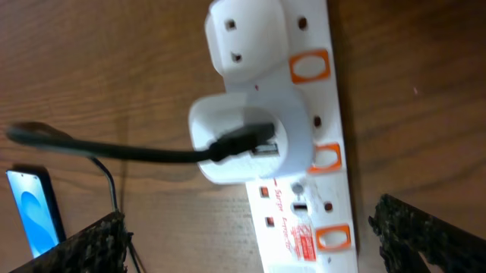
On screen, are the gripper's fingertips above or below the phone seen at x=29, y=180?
below
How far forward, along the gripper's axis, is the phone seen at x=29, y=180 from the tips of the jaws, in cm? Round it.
17 centimetres
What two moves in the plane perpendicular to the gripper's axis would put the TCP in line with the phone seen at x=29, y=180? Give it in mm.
259 millimetres left; 103 millimetres down
